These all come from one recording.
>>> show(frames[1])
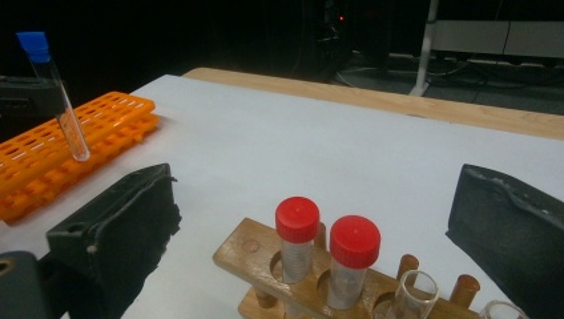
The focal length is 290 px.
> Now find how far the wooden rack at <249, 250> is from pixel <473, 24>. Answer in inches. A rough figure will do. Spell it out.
Sixty-seven inches.
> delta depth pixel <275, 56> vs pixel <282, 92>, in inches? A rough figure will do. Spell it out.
Forty-three inches.
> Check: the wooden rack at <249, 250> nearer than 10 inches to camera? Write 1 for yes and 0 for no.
1
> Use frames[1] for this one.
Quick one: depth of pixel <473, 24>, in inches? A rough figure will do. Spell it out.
Fifty-five inches.
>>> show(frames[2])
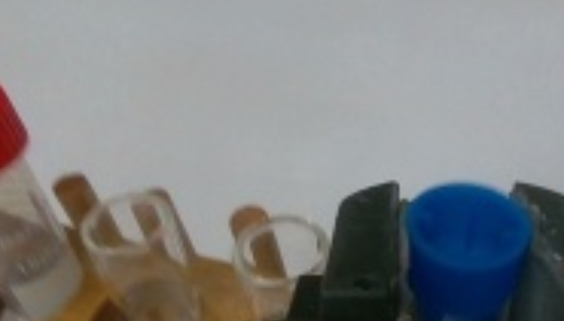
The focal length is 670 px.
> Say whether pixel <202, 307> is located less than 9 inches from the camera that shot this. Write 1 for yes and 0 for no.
1
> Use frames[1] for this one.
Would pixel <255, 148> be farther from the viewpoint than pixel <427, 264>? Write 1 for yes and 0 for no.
1
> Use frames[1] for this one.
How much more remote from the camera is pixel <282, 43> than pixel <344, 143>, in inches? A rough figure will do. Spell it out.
Forty-six inches.
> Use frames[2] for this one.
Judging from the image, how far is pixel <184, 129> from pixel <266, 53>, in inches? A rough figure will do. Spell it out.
Three inches.
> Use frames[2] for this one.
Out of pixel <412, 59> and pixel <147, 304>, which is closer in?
Pixel <147, 304>.
